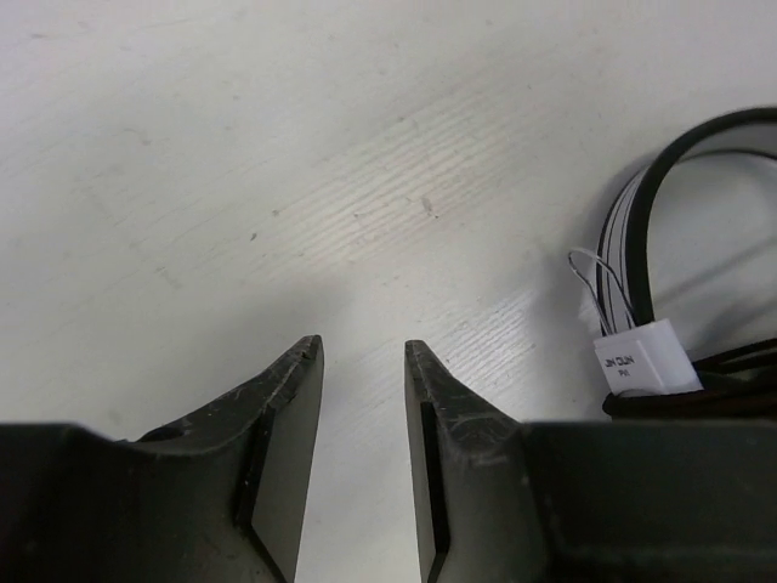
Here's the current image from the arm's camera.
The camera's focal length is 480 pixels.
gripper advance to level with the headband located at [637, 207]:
3.1in
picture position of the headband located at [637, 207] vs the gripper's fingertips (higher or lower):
Higher
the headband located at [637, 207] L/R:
Right
